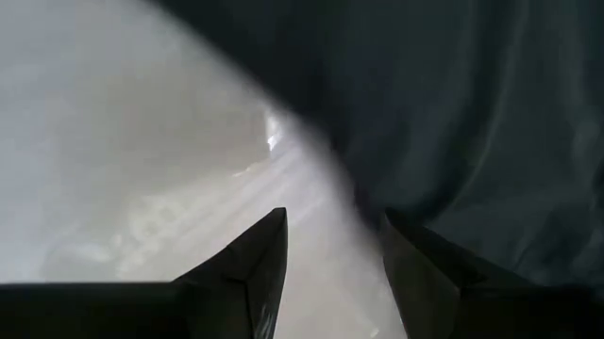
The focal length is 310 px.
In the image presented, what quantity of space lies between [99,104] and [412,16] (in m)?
0.151

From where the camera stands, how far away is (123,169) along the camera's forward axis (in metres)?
0.127

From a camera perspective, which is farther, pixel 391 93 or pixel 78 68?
pixel 391 93

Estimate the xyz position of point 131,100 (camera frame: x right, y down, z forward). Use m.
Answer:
(-0.069, -0.028, 0.122)

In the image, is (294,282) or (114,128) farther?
(294,282)

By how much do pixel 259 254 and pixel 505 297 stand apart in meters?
0.047

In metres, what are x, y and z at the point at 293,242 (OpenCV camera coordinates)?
(-0.006, 0.042, 0.176)

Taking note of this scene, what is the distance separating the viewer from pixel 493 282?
0.058m

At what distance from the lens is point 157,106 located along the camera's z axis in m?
0.127

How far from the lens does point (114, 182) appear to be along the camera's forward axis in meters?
0.127

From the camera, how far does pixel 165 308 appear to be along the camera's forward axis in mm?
35

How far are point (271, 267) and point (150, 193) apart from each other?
0.282 ft

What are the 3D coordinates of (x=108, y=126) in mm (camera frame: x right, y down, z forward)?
(-78, -18, 121)

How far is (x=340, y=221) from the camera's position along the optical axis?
0.617 ft

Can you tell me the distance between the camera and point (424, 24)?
160mm

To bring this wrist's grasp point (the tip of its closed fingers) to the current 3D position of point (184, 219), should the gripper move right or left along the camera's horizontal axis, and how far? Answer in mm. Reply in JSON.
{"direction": "left", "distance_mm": 67}

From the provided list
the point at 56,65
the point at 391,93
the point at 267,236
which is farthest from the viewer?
the point at 391,93

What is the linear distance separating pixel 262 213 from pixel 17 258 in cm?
10.1

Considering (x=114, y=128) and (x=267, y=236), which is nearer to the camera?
(x=267, y=236)

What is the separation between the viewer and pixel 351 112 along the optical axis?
158 mm

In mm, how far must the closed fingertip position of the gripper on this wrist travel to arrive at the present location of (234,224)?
67

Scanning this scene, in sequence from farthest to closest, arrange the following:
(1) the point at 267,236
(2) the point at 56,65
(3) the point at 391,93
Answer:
1. (3) the point at 391,93
2. (2) the point at 56,65
3. (1) the point at 267,236

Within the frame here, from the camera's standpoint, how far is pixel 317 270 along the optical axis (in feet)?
0.622

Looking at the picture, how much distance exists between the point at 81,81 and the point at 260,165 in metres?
0.081

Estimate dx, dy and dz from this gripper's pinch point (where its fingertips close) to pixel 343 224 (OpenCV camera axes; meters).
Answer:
(0.015, 0.015, 0.081)

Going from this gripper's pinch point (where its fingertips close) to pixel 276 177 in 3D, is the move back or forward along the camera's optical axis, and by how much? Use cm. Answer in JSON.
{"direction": "forward", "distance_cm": 5.2}

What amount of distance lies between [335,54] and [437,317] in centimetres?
11.8
